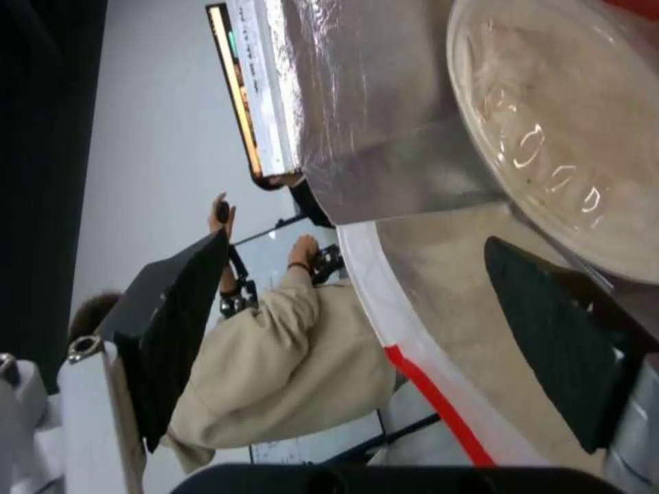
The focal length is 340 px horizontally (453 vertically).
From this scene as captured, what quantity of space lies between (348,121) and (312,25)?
0.239ft

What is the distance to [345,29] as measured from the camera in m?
0.307

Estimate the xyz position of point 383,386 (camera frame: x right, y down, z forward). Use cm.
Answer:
(15.0, 29.4, 92.8)

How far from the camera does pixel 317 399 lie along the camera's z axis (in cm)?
89.0

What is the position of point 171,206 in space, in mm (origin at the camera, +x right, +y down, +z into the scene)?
(-1343, -255, 2814)

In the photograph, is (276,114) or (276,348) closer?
(276,114)

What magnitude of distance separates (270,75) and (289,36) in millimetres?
31

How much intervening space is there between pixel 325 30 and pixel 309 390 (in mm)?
707

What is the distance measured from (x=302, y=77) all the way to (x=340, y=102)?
0.132 feet

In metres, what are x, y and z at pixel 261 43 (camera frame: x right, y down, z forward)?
(-0.061, -0.138, 0.298)

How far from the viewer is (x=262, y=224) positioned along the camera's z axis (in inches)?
107.34

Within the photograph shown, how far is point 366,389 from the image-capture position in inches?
35.95

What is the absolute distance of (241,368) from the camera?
841 mm

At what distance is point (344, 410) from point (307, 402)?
0.111m

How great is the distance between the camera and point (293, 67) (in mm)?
313

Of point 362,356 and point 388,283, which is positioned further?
point 362,356

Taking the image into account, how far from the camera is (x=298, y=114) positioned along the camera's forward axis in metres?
0.326

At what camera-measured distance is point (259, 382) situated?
0.840m

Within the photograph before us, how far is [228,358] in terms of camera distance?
2.786 feet

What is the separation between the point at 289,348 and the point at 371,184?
603 mm
